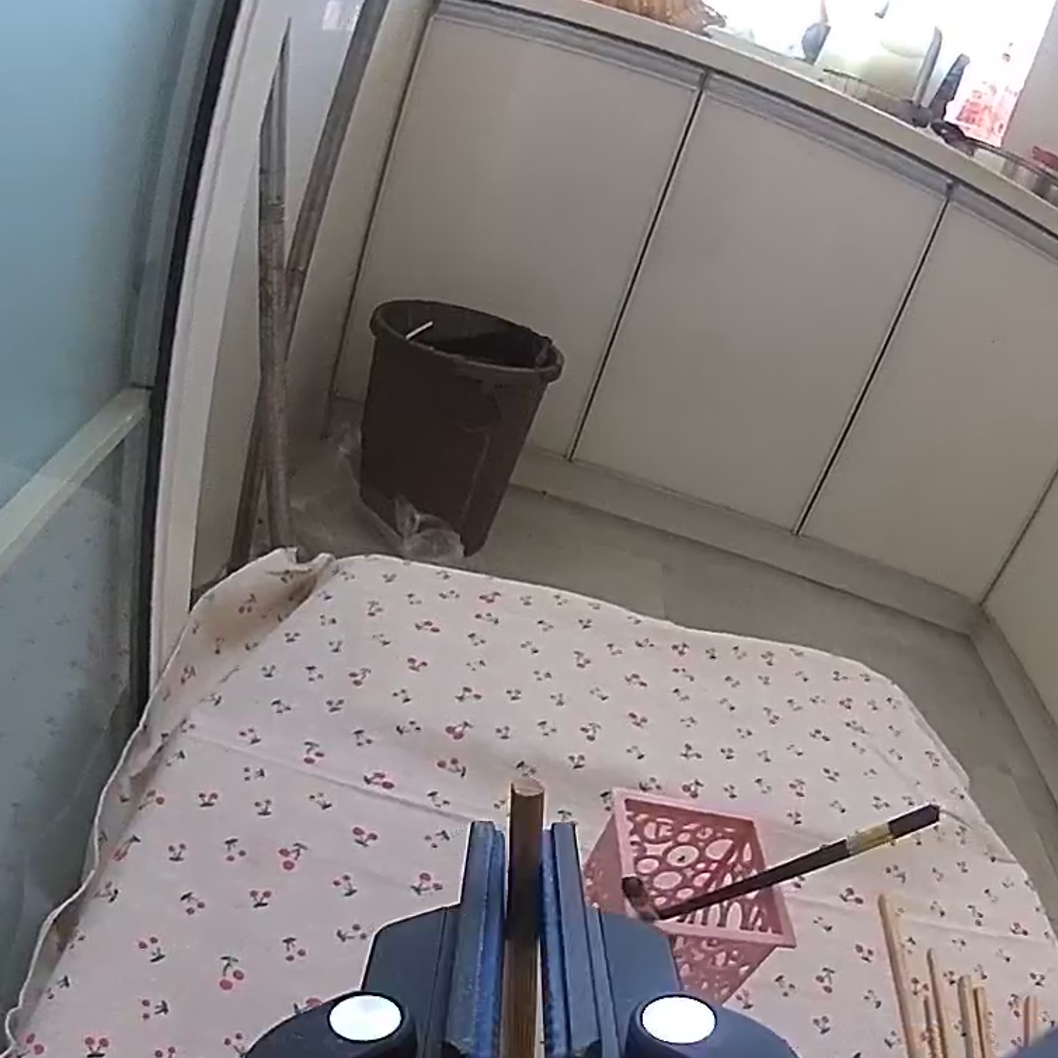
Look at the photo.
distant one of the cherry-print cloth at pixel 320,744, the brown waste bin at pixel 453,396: the brown waste bin
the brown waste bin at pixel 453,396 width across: 21 cm
